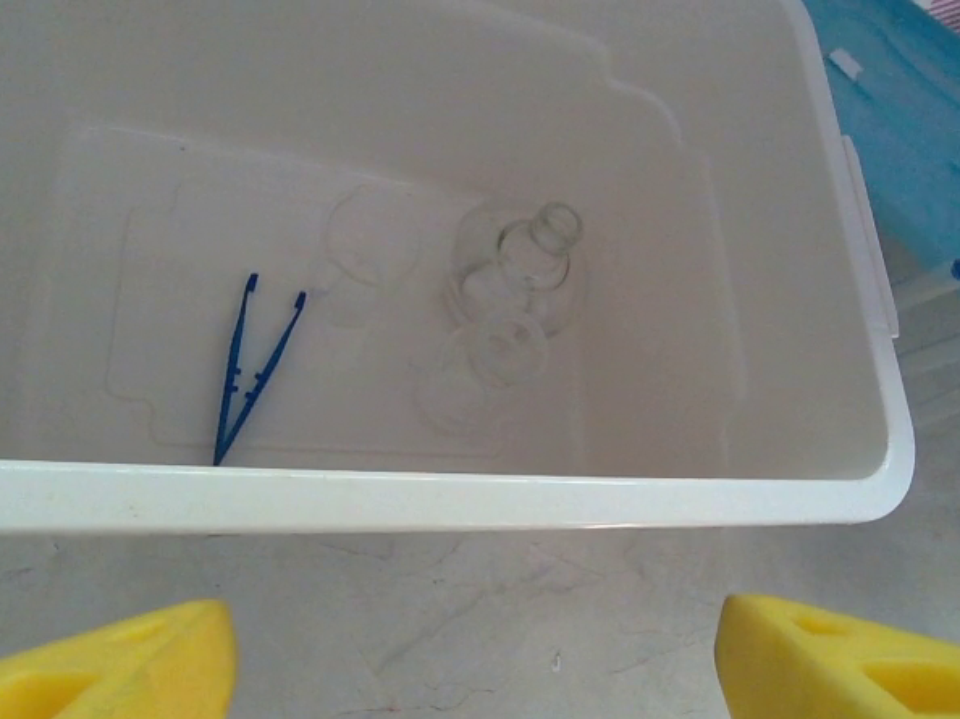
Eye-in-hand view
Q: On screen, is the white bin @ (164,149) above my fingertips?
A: Yes.
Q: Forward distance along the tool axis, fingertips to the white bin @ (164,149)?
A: About 10.8 inches along the axis.
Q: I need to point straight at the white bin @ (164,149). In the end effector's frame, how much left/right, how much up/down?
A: You'd move 6.1 inches to the left and 1.6 inches up.
